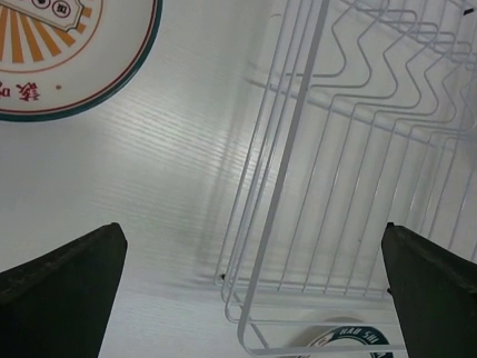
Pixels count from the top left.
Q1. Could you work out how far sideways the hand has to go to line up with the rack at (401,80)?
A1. right 16.1 cm

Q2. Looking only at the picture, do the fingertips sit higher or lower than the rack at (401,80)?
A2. lower

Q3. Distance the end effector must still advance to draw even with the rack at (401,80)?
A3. 32.8 cm

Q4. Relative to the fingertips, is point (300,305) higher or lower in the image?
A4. lower

